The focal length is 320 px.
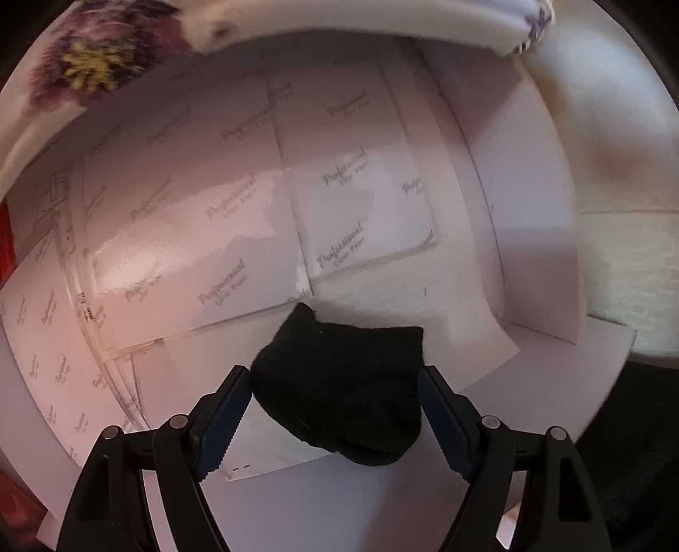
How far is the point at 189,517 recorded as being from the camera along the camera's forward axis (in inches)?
1.58

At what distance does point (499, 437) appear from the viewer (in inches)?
2.41

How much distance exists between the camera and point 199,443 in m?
0.06

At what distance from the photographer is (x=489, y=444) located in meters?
0.06
